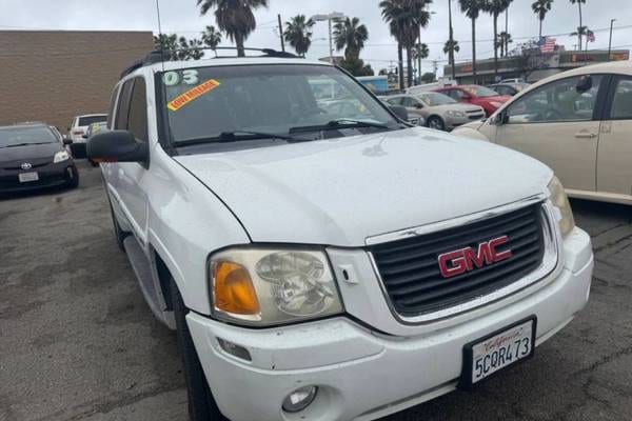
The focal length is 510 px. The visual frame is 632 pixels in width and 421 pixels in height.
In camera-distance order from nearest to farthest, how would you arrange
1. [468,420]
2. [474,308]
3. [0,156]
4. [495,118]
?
[474,308] < [468,420] < [495,118] < [0,156]

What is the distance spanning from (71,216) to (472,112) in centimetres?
1111

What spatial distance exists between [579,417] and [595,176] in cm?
339

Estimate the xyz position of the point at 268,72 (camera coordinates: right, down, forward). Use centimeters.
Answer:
(-32, -91, 338)

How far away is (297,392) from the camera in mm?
1688

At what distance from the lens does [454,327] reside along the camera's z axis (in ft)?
6.09

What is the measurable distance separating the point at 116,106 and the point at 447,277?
3741mm

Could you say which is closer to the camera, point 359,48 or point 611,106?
point 611,106

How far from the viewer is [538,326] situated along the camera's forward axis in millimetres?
2072

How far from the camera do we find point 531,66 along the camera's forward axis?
174 feet

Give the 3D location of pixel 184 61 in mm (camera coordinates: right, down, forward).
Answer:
(-869, -988, 3396)

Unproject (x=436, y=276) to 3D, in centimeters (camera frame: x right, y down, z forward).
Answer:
(44, 24, 186)

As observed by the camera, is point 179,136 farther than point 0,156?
No

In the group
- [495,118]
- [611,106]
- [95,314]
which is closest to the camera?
[95,314]

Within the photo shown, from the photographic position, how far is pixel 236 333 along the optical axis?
1.71 meters

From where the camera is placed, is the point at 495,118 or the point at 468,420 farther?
the point at 495,118

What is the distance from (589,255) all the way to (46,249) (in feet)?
17.8

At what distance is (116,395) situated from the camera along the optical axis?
106 inches

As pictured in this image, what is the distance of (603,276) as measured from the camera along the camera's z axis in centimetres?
383

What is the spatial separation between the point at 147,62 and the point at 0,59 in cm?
2542

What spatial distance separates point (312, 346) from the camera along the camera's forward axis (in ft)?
5.43

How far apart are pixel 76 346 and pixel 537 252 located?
2.81 meters

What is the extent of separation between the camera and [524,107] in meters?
5.73
